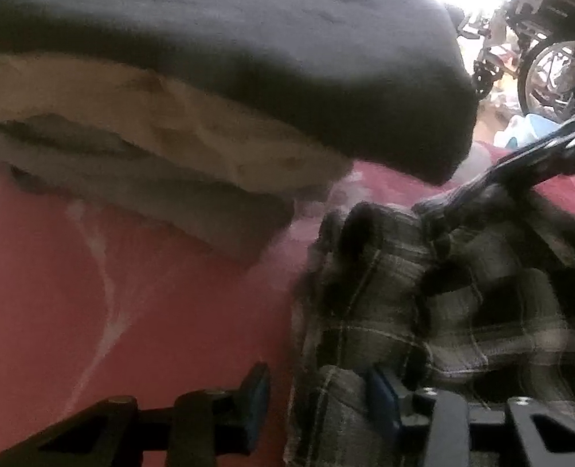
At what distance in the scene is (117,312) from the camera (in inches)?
8.61

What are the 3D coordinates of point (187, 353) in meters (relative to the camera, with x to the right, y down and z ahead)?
(-0.052, 0.060, 0.208)

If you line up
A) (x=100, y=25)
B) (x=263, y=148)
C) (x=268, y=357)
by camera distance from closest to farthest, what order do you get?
(x=100, y=25)
(x=263, y=148)
(x=268, y=357)

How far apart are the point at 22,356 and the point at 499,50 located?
6.625 ft

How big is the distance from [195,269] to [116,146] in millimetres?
88

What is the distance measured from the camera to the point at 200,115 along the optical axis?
0.167m

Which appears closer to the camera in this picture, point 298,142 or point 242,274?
point 298,142

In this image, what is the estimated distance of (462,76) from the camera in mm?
153

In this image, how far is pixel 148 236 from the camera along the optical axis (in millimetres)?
255

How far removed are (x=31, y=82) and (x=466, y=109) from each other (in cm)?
19.1

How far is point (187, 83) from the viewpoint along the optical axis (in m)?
0.147

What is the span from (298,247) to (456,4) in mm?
1872

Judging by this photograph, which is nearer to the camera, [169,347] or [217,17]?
[217,17]

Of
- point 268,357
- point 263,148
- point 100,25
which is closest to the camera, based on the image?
point 100,25

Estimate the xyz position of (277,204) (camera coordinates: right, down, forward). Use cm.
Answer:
(-0.6, -1.7, 25.2)

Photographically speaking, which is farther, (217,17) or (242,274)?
(242,274)

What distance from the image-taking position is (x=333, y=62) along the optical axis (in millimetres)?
147

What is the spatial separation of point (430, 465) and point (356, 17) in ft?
0.573

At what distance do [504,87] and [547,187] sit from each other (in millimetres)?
1710

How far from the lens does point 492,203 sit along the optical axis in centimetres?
21.6

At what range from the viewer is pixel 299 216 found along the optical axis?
0.892 feet

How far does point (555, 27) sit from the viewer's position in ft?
4.196

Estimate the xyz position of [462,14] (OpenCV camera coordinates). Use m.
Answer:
(0.726, -0.962, 1.549)
